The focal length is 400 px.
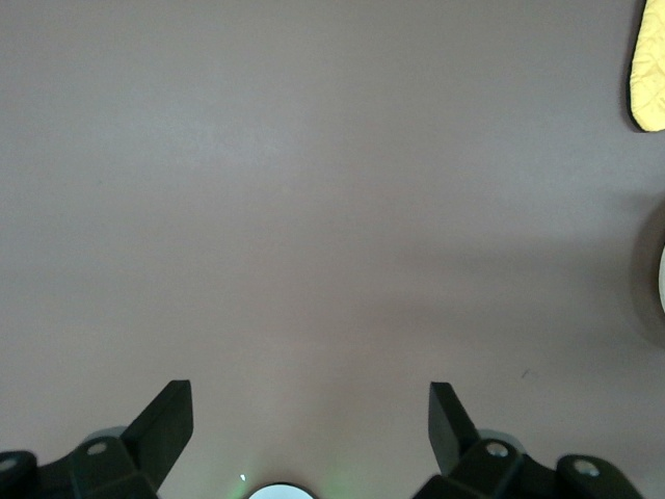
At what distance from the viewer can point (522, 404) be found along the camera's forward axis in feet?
2.222

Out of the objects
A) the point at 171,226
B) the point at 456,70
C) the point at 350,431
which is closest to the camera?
the point at 456,70

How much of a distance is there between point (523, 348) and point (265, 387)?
43.4 centimetres

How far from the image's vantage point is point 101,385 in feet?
2.245

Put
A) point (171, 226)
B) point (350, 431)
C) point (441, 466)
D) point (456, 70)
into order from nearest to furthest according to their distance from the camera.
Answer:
point (441, 466) < point (456, 70) < point (171, 226) < point (350, 431)

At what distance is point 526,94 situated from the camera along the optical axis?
0.597 m

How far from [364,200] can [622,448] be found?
0.617 m

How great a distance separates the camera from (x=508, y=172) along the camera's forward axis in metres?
0.616

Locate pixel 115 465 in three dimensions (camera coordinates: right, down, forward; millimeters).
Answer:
(-54, 52, 99)

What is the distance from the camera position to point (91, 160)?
62.4 cm

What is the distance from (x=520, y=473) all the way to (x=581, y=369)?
2.258 ft

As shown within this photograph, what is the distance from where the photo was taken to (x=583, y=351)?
2.167 feet

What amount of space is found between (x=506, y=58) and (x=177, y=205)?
0.546 meters

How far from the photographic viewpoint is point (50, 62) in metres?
0.601

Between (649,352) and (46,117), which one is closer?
(46,117)

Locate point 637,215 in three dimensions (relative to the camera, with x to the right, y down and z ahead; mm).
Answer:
(471, -60, 623)

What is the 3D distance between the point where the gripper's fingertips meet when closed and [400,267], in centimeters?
49.3

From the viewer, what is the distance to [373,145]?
2.006 feet

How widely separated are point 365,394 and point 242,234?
0.335 meters

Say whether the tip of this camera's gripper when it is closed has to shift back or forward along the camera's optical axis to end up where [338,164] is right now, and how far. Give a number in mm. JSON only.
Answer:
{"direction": "forward", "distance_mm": 453}

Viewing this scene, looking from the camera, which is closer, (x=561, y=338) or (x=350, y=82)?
(x=350, y=82)

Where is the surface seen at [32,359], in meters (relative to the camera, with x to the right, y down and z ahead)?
(-0.515, 0.179, 0.678)

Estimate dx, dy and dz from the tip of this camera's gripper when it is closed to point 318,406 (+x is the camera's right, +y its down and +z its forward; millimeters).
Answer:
(-19, 198, 520)

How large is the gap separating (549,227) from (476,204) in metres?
0.122

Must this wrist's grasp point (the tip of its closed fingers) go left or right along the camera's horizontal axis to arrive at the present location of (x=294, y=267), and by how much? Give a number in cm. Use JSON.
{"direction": "left", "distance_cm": 5.5}

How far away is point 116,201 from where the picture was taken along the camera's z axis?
63.3 centimetres

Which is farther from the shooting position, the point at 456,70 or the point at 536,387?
the point at 536,387
